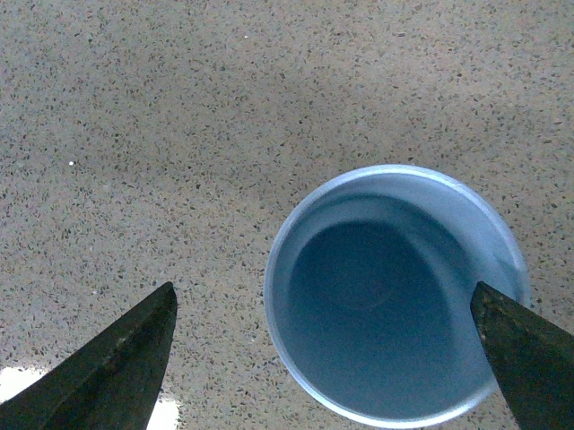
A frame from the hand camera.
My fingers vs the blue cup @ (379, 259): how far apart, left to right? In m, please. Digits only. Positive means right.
0.046
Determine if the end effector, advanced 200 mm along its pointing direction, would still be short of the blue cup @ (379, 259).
No
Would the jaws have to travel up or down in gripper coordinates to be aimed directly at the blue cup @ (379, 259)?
down
